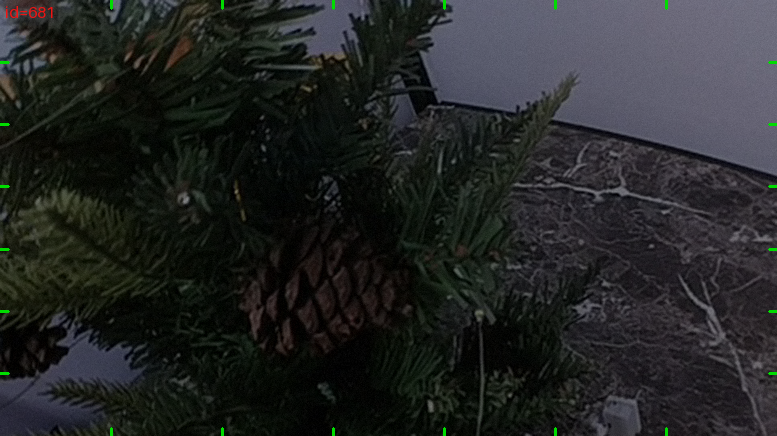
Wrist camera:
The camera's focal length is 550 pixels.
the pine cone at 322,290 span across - 0.041 metres.
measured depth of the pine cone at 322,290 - 0.137 metres.
